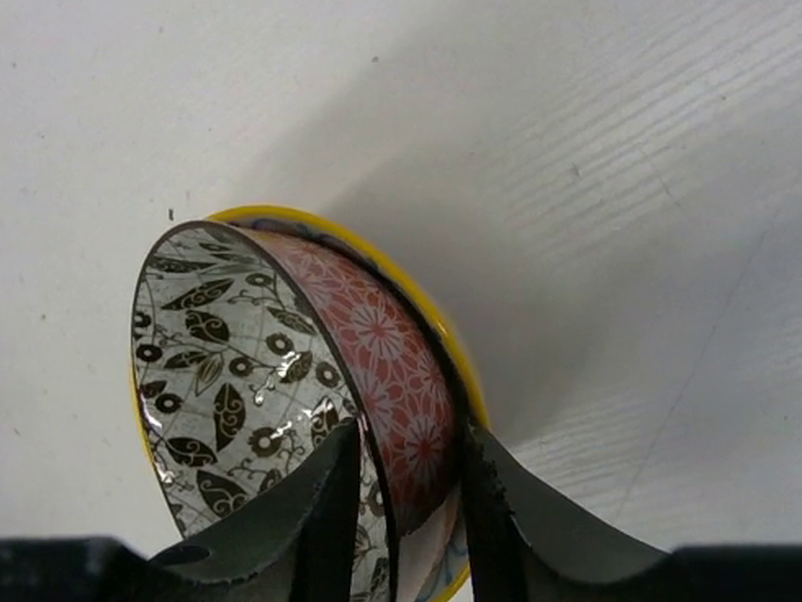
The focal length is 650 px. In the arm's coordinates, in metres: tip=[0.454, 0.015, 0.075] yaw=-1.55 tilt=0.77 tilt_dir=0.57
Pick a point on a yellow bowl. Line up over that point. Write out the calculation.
Yellow bowl: at (449, 576)
Going straight down, the gripper lands at: (410, 419)
Error right in the image ≈ 0.007 m
Error up in the image ≈ -0.042 m
Image right, in the arm's axes = (cos(yaw), sin(yaw)) = (cos(-1.55), sin(-1.55)) = (0.021, -1.000)
Image up, in the arm's axes = (-sin(yaw), cos(yaw)) = (1.000, 0.021)
Move = error right × image right + error up × image up = 0.007 × (0.021, -1.000) + (-0.042) × (1.000, 0.021) = (-0.042, -0.008) m
Target = tip + move = (0.454, 0.015) + (-0.042, -0.008) = (0.412, 0.007) m
Distance to move = √((-0.042)² + (-0.008)²) = 0.043 m
Lined up to begin with (within 0.02 m)? 0.043 ≥ 0.02, so no
